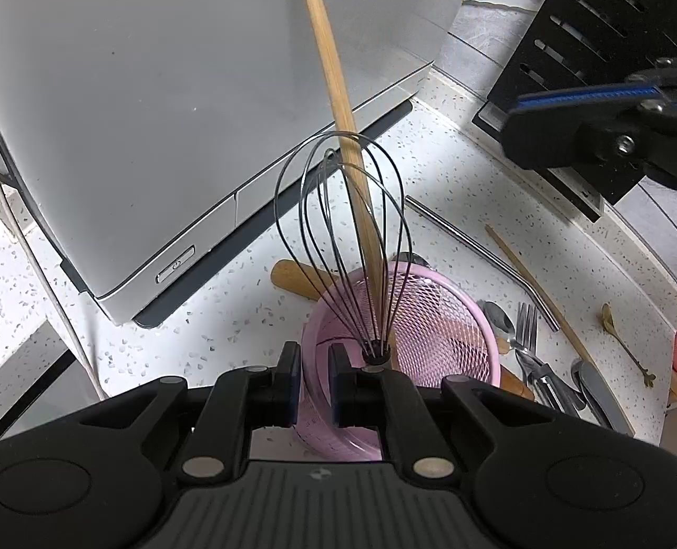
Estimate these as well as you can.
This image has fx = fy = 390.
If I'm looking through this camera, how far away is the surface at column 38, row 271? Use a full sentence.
The depth of the surface at column 38, row 271 is 166 mm.
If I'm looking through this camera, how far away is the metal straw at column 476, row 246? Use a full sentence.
The depth of the metal straw at column 476, row 246 is 319 mm.
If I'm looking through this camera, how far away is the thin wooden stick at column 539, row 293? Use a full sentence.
The depth of the thin wooden stick at column 539, row 293 is 316 mm.
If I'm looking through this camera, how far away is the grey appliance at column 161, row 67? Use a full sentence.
The depth of the grey appliance at column 161, row 67 is 102 mm.
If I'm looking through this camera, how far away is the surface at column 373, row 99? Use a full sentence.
The depth of the surface at column 373, row 99 is 288 mm.
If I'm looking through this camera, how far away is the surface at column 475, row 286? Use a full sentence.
The depth of the surface at column 475, row 286 is 302 mm.
